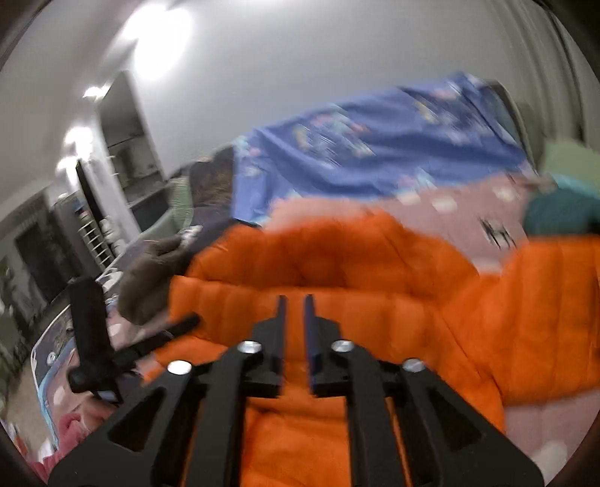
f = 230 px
* **nearer to lens (point (136, 188) / point (260, 368)):** Point (260, 368).
* **point (112, 275) depth estimate:** 76.6 cm.
* **farther from viewpoint point (124, 133) vs point (377, 103):** Point (124, 133).
* **distance camera to point (104, 213):** 254.6 cm.
* **point (260, 368)–point (112, 275) distance:** 106.1 cm.
* **point (235, 56) camera depth:** 106.6 cm.
